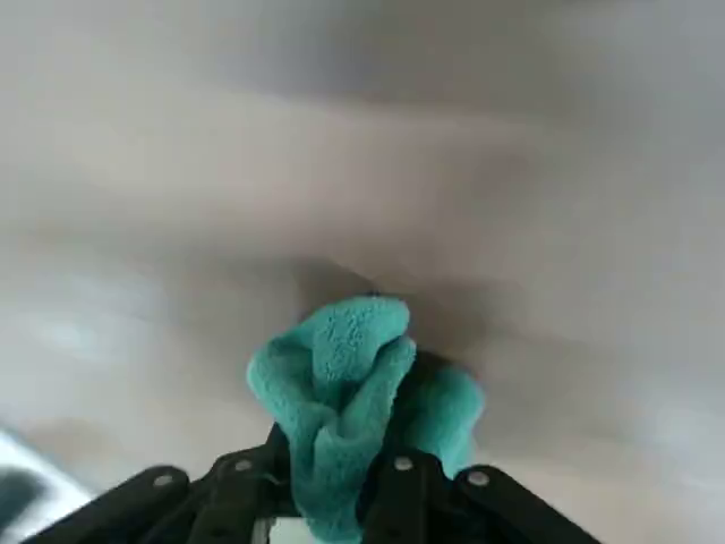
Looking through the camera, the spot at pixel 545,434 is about 211 mm away.
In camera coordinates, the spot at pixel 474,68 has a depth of 124 mm.
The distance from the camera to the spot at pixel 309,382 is 136 mm.
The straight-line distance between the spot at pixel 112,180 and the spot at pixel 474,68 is 135 mm.
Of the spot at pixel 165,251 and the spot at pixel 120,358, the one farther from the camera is the spot at pixel 120,358.
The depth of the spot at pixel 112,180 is 165 mm.
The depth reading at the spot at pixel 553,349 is 179 mm.
